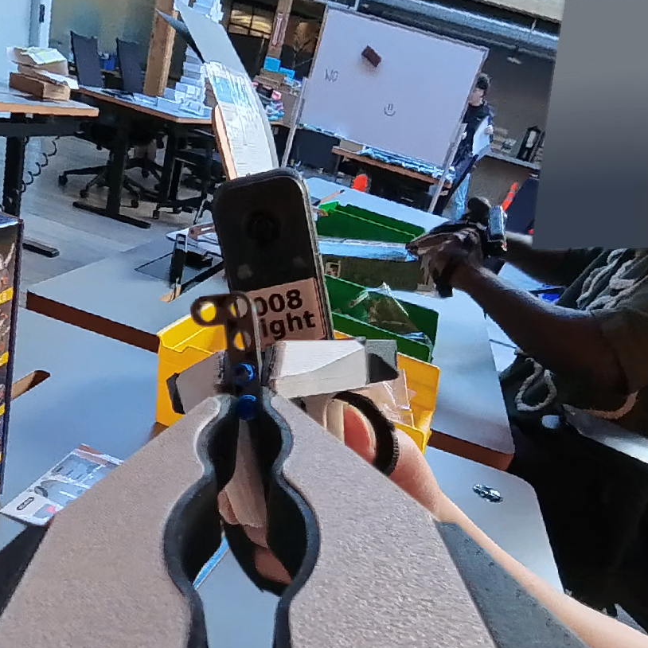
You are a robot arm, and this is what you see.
Which sits further from the lens, the small dark grey holed beam located at (x=224, y=318) or the person located at (x=646, y=325)?
=> The more distant is the person.
Which is closer to where the photo was taken from, the grey table located at (x=83, y=399) or the surface at (x=323, y=366)?
=> The surface at (x=323, y=366), it seems.
How far is the surface at (x=486, y=436) from me, looking through this camera in m?
=> Close to 0.930 meters.
Compute the depth of the surface at (x=84, y=618) in camera coordinates. Answer in m.
=> The depth is 0.071 meters.
The surface at (x=325, y=646) to the person located at (x=646, y=325), how far in m?
=> Around 1.113 meters.
How far does the surface at (x=350, y=255) lie from the point of view of this shot in m?
=> Close to 1.167 meters.
